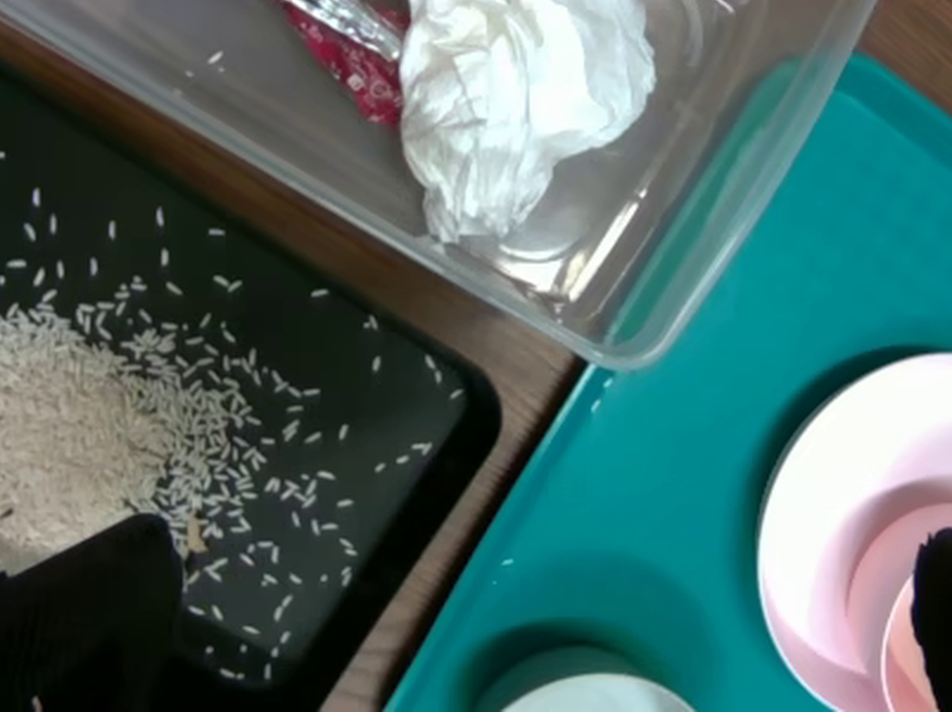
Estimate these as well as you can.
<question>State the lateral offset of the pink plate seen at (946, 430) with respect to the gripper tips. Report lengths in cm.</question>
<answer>Something like 19.8 centimeters right.</answer>
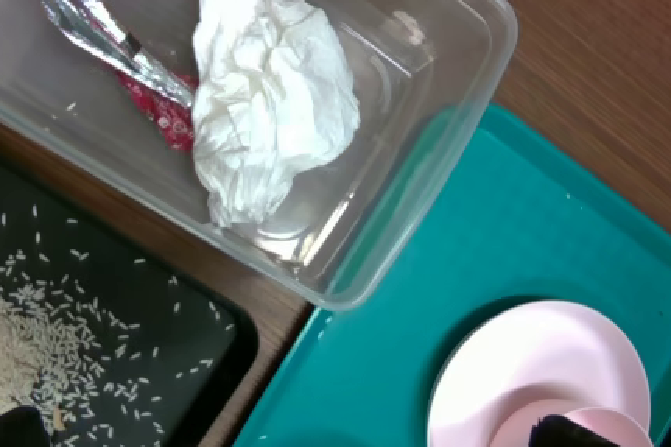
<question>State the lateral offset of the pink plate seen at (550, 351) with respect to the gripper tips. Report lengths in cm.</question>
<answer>Something like 19.8 centimeters right.</answer>
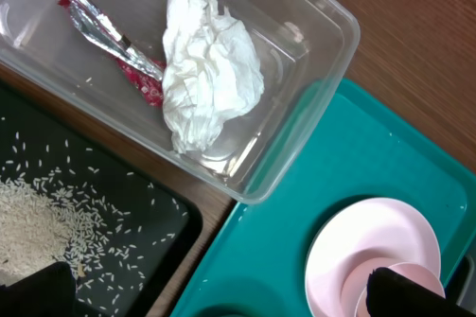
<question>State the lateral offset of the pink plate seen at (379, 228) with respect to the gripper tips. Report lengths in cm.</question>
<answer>Something like 19.8 centimeters right.</answer>
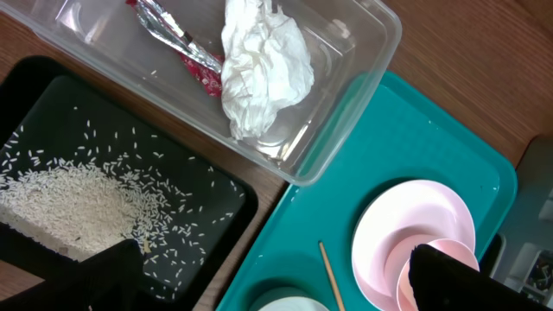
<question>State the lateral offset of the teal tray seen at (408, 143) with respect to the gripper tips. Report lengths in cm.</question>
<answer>Something like 18.0 centimeters right.</answer>
